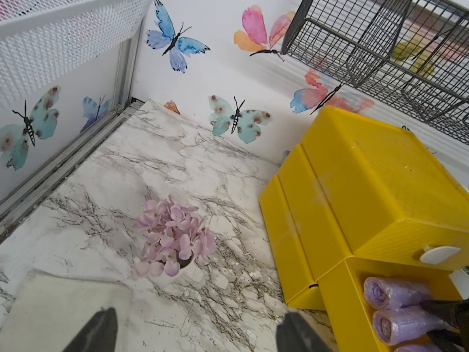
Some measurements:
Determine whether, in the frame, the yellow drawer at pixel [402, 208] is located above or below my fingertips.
In the frame, the yellow drawer at pixel [402, 208] is above the fingertips.

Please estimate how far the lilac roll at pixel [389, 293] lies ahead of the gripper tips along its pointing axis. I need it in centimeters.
Close to 18.2 cm.

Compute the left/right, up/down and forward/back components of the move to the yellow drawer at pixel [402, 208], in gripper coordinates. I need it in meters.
The gripper should go 0.218 m to the right, 0.076 m down and 0.175 m forward.

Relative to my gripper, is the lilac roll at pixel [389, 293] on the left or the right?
I'm going with right.

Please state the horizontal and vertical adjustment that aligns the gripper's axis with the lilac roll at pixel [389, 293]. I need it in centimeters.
The in-plane displacement from the gripper axis to the lilac roll at pixel [389, 293] amounts to 25.1 cm to the right and 20.6 cm down.

